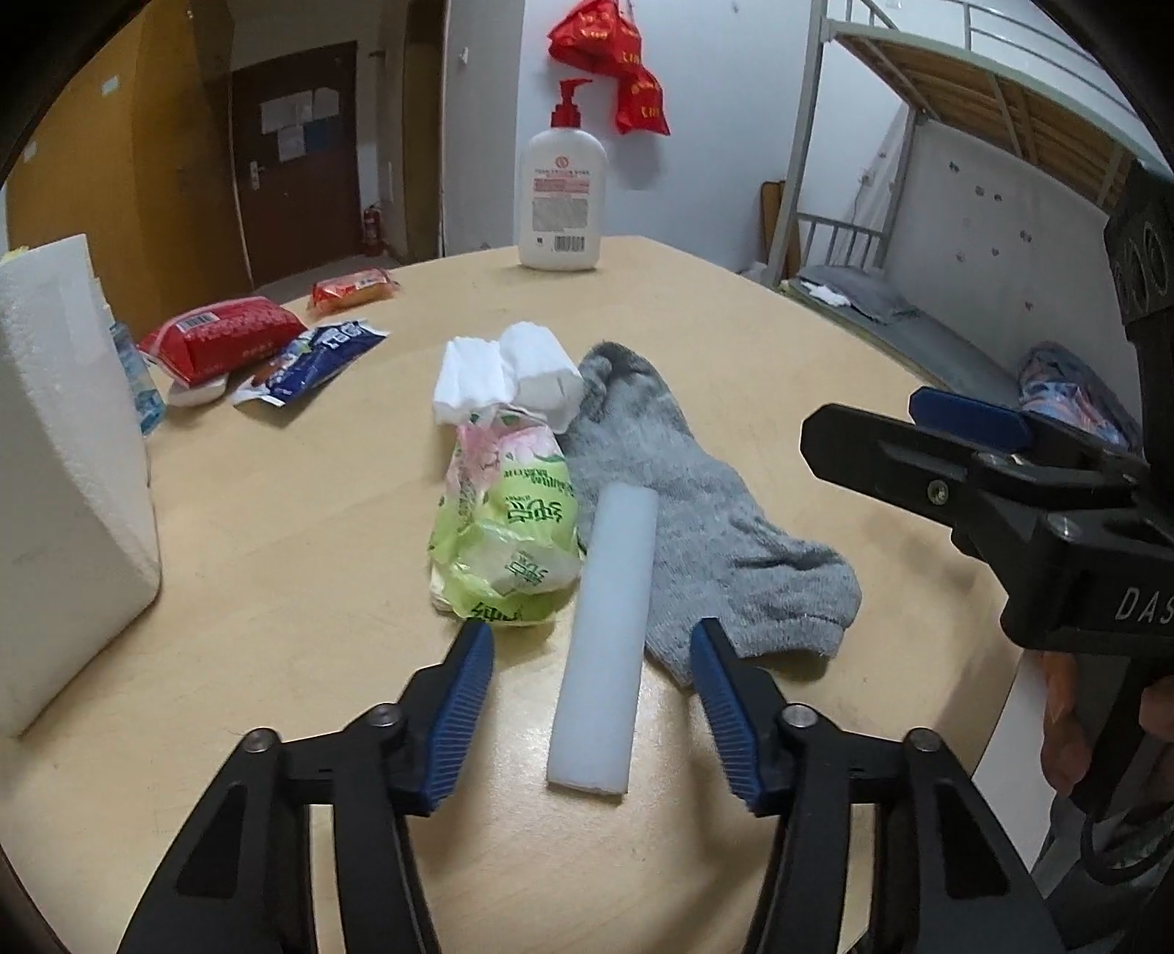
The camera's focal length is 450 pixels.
Operator: If the white foam bar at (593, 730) started tipping sideways toward the grey sock at (776, 591), which side of the white foam bar, right or left as the camera sees it, would need a brace?
Robot: right
Operator: To blur out the grey sock at (776, 591) for privacy, which half of the image can stay sharp, left or right?
Robot: left
